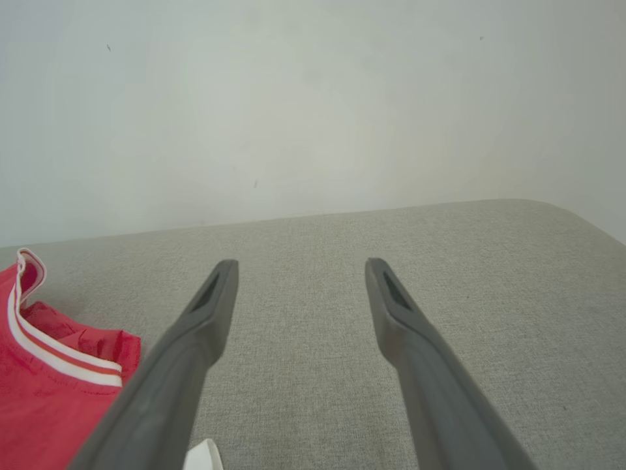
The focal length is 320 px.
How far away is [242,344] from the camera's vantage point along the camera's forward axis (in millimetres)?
253

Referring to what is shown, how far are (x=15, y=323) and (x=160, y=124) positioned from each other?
39.3 centimetres

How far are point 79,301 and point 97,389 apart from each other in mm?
147

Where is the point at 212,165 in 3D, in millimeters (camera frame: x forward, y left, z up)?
(555, 173, 121)

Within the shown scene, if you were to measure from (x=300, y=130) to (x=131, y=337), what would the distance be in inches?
15.36

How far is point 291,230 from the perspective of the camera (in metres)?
0.410

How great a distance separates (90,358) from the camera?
0.202m

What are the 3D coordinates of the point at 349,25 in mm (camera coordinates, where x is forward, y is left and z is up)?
(439, -52, 291)

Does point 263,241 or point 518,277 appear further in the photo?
point 263,241

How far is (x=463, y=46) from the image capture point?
45.0cm

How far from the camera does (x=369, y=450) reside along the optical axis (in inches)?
7.27

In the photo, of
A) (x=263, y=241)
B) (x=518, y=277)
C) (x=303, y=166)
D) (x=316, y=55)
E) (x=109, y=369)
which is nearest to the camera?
(x=109, y=369)

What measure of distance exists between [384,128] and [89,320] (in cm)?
46.5

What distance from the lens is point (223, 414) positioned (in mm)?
208

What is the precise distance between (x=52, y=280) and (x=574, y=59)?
2.443 feet

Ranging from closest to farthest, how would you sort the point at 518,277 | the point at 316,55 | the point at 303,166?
the point at 518,277 → the point at 316,55 → the point at 303,166

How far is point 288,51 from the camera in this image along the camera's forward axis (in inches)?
18.07

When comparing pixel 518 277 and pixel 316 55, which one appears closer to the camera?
pixel 518 277

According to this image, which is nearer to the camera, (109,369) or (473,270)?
(109,369)

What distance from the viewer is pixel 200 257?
1.199 feet

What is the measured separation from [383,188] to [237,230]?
11.01 inches

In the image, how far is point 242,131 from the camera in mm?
523

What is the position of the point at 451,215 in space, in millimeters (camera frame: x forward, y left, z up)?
(418, -181, 26)
